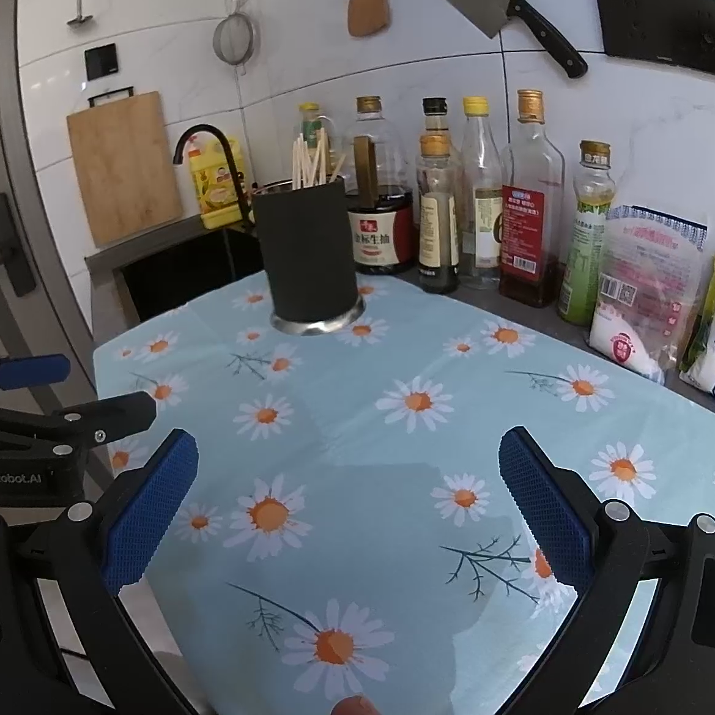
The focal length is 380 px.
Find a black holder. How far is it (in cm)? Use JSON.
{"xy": [301, 227], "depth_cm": 38.0}
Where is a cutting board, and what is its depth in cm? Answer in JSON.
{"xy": [122, 158], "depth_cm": 75.8}
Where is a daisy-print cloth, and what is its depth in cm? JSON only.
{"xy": [349, 545], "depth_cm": 21.2}
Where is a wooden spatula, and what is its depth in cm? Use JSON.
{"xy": [369, 14], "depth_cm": 45.0}
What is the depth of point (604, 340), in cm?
31.7
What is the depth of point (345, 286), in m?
0.434
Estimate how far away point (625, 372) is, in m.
0.295
